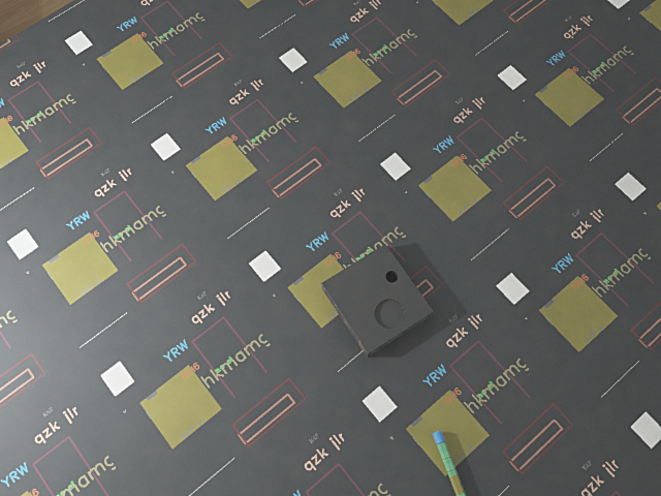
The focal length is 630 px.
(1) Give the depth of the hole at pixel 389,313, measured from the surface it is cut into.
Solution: 3 mm.
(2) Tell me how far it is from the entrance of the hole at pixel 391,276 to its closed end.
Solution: 14 mm.
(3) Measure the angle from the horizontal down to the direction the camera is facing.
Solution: 70 deg.
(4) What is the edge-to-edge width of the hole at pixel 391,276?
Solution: 14 mm.
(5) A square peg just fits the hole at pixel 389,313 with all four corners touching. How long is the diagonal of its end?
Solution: 33 mm.
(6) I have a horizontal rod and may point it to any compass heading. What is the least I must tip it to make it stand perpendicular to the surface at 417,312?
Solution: 89 deg.
